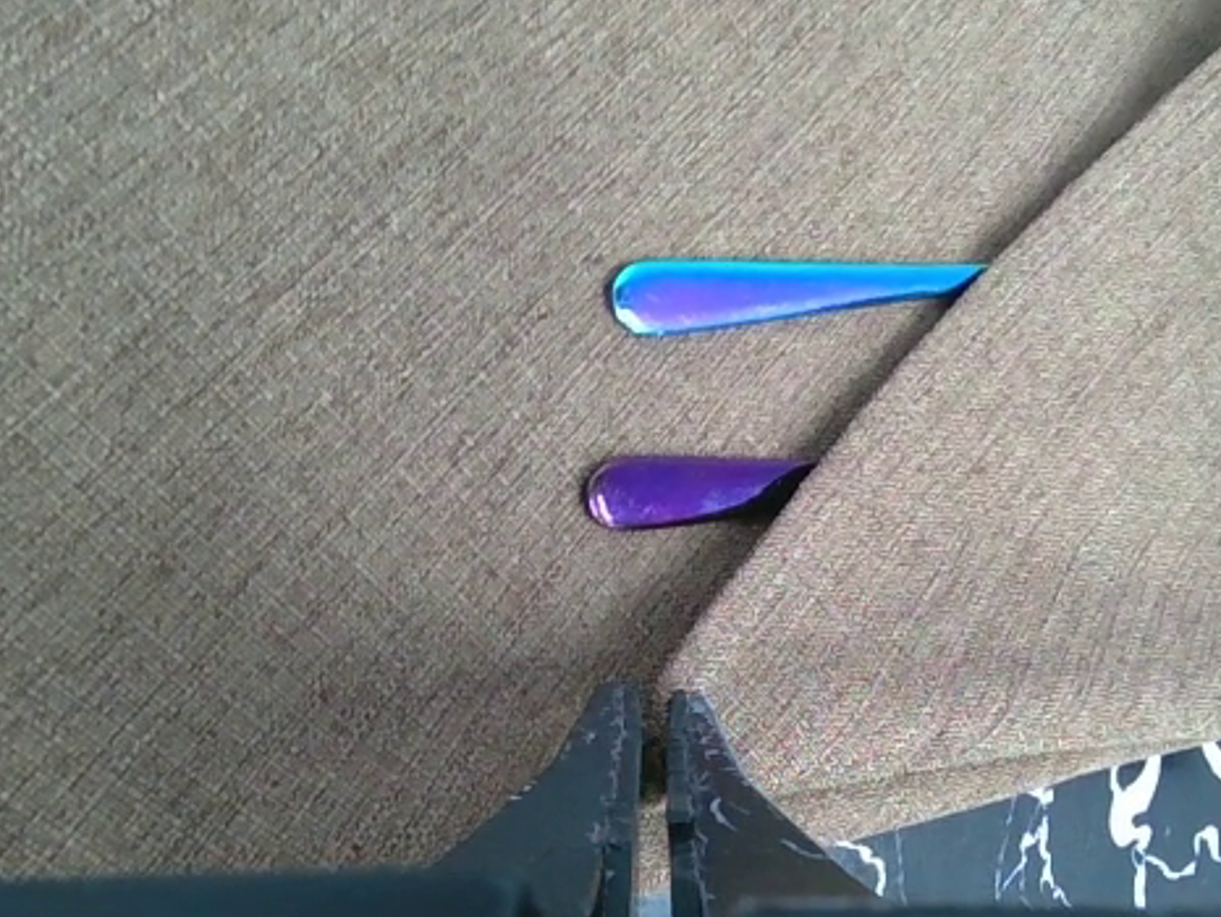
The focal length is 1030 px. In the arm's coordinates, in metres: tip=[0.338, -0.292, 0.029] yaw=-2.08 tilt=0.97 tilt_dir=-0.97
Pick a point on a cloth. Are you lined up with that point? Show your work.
Cloth: at (239, 373)
Spot straight below the gripper: (664, 723)
Error right in the image ≈ -0.055 m
Error up in the image ≈ 0.047 m
Image right, in the arm's axes = (cos(yaw), sin(yaw)) = (cos(-2.08), sin(-2.08)) = (-0.487, -0.873)
Image up, in the arm's axes = (-sin(yaw), cos(yaw)) = (0.873, -0.487)
Move = error right · image right + error up · image up = -0.055 · (-0.487, -0.873) + 0.047 · (0.873, -0.487) = (0.068, 0.025) m
Goal = tip + move = (0.338, -0.292) + (0.068, 0.025) = (0.406, -0.267) m
Length of the move = √(0.068² + 0.025²) = 0.072 m
Lined up (within 0.02 m)? 0.072 ≥ 0.02, so no
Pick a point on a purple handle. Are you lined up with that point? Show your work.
Purple handle: at (640, 491)
Spot straight below the gripper: (664, 723)
Error right in the image ≈ 0.003 m
Error up in the image ≈ 0.034 m
Image right, in the arm's axes = (cos(yaw), sin(yaw)) = (cos(-2.08), sin(-2.08)) = (-0.487, -0.873)
Image up, in the arm's axes = (-sin(yaw), cos(yaw)) = (0.873, -0.487)
Move = error right · image right + error up · image up = 0.003 · (-0.487, -0.873) + 0.034 · (0.873, -0.487) = (0.028, -0.019) m
Goal = tip + move = (0.338, -0.292) + (0.028, -0.019) = (0.366, -0.311) m
Length of the move = √(0.028² + (-0.019)²) = 0.034 m
Lined up (within 0.02 m)? 0.034 ≥ 0.02, so no
